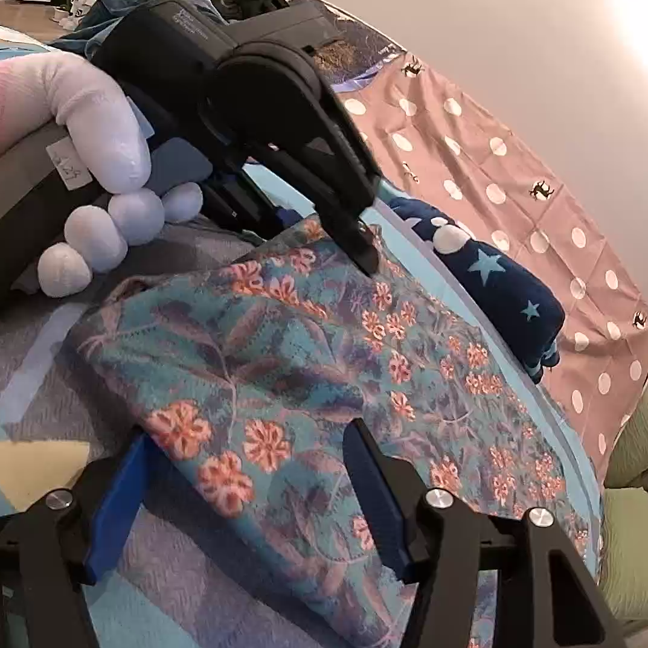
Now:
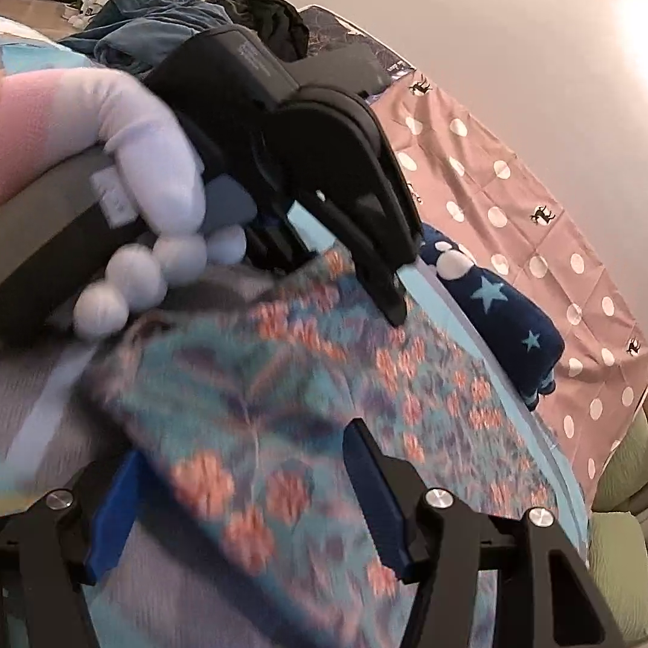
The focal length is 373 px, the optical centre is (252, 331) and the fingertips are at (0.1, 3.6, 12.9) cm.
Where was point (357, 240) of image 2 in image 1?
[316, 189]
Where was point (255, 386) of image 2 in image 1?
[230, 338]
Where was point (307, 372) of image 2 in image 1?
[281, 325]
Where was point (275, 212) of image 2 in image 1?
[229, 168]
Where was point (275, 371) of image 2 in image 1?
[249, 323]
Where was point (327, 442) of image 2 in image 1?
[307, 393]
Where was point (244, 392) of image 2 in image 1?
[220, 343]
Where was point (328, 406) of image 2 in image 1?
[305, 357]
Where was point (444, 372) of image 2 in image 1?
[437, 336]
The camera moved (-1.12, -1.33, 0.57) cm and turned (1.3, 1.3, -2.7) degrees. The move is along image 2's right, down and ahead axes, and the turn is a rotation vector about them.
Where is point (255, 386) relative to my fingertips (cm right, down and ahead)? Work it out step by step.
Match in image 1: (230, 338)
Lens distortion: small
Corrected for the turn = (230, 338) rotated by (-1.3, -1.3, 2.7) degrees = (221, 345)
Parallax in y = 345 − 386 = -41 px
Pixels from centre = 345 − 331 = 14 px
Depth = (focal length × move down − pixels from centre × move ahead) ÷ parallax = (373 × (-1.33) − 14 × 0.57) ÷ (-41) = (-496.09 − 7.98) ÷ (-41) = -504.07 ÷ (-41) = 12.3 cm
Right of the camera = (x − centre x) × depth ÷ focal length = (255 − 252) × 12.3 ÷ 373 = 0.1 cm
Down from the camera = (y − centre y) × depth ÷ focal length = (386 − 331) × 12.3 ÷ 373 = 1.8 cm
From the fingertips = (right, down, depth) − fingertips = (0.1, 1.8, 12.3) − (0.1, 3.6, 12.9) = (0.0, -1.8, -0.6) cm
Would the fingertips close on that exact spot? no
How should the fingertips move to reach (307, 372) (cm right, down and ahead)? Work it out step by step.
Match in image 1: (281, 325)
Lens distortion: small
Corrected for the turn = (281, 325) rotated by (-1.3, -1.3, 2.7) degrees = (273, 335)
Parallax in y = 335 − 372 = -37 px
Pixels from centre = 335 − 331 = 4 px
Depth = (focal length × move down − pixels from centre × move ahead) ÷ parallax = (373 × (-1.33) − 4 × 0.57) ÷ (-37) = (-496.09 − 2.28) ÷ (-37) = -498.37 ÷ (-37) = 13.5 cm
Right of the camera = (x − centre x) × depth ÷ focal length = (307 − 252) × 13.5 ÷ 373 = 2.0 cm
Down from the camera = (y − centre y) × depth ÷ focal length = (372 − 331) × 13.5 ÷ 373 = 1.5 cm
From the fingertips = (right, down, depth) − fingertips = (2.0, 1.5, 13.5) − (0.1, 3.6, 12.9) = (1.9, -2.1, 0.6) cm
Would the fingertips close on that exact spot? no
